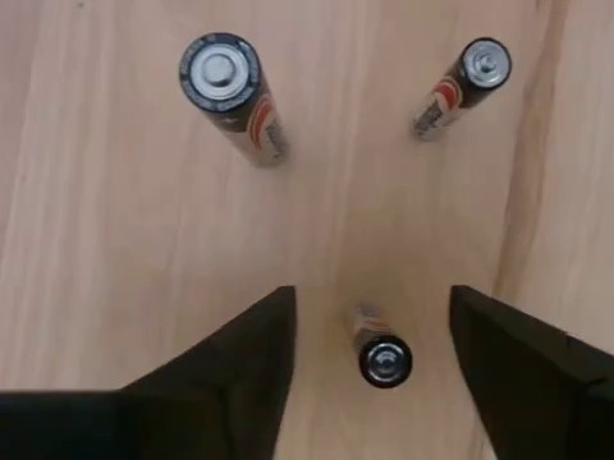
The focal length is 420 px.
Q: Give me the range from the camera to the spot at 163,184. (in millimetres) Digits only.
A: 128
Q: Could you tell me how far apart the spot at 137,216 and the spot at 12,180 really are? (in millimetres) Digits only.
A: 38
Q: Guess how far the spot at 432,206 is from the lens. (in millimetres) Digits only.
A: 125
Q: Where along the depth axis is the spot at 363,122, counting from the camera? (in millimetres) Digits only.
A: 126
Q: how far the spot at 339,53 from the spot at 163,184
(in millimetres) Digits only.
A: 67
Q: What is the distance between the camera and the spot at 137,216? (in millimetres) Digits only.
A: 128
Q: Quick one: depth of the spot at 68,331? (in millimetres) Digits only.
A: 128
